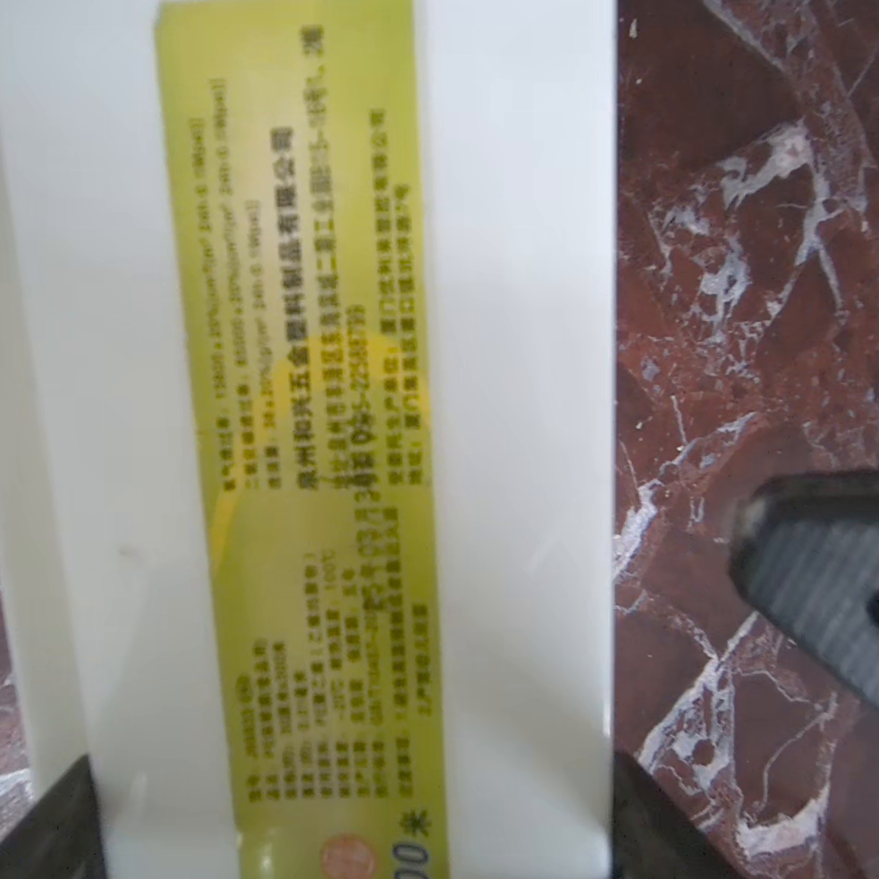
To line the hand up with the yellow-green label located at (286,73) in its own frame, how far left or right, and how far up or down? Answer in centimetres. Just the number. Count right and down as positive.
-0.8, -9.2
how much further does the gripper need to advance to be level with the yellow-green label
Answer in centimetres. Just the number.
1.7
